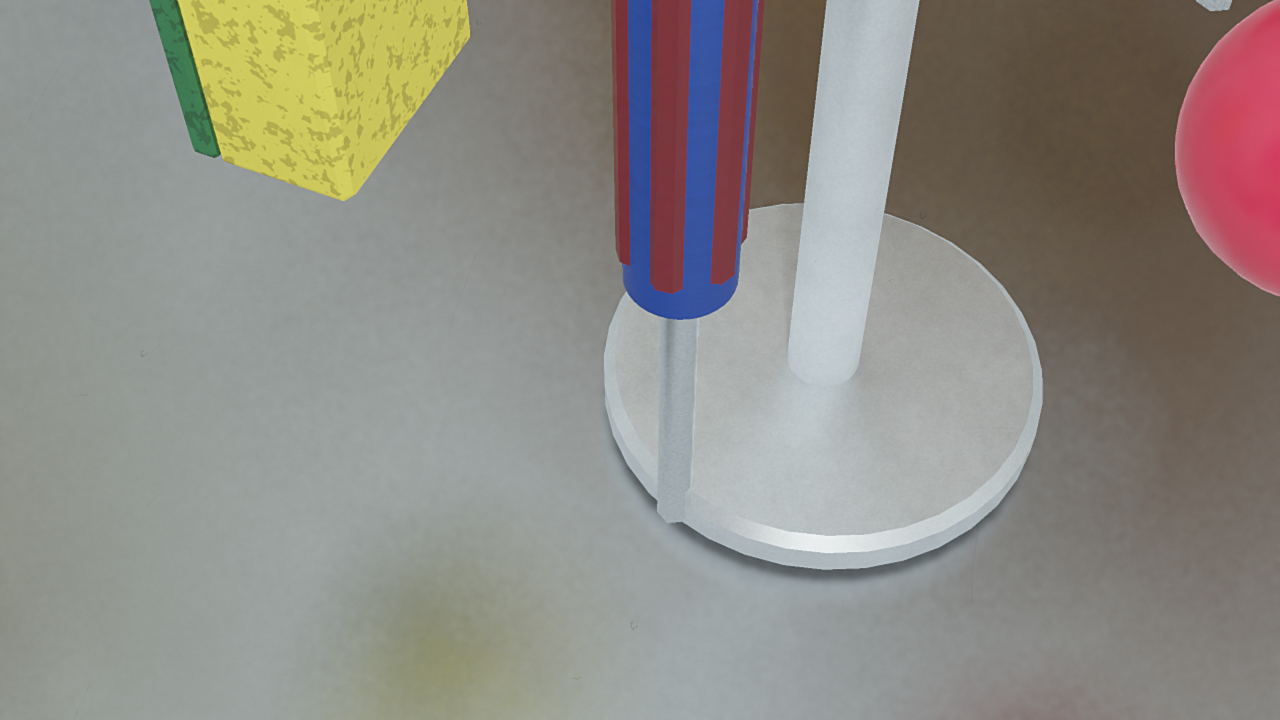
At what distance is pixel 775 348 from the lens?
0.451 m

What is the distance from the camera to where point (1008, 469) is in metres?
0.430

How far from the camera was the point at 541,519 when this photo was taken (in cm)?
43.5

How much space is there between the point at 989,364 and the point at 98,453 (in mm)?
237

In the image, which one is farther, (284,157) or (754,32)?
(284,157)

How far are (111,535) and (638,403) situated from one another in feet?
0.455

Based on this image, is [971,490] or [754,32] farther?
[971,490]

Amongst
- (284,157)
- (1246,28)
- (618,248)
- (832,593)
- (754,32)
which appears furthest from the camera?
(832,593)

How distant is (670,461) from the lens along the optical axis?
0.946 feet

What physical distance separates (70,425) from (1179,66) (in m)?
0.352

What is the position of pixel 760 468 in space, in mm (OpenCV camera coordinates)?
(30, 27, 428)

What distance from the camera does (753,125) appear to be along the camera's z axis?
0.755 ft

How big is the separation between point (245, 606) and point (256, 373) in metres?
0.073

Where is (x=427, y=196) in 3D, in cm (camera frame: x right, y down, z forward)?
(-6.3, -4.9, 50.4)

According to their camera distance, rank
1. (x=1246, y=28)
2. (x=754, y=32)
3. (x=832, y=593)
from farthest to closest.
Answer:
(x=832, y=593) > (x=1246, y=28) > (x=754, y=32)

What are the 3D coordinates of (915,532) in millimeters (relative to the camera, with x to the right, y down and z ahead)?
(68, 43, 418)

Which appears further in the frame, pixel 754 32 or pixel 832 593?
pixel 832 593

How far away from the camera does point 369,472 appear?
44.4 cm

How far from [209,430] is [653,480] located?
12.1cm

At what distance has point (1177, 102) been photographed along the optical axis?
52.8 cm

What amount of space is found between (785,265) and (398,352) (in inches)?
4.32

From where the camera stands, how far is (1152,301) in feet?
1.572

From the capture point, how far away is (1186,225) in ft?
1.629
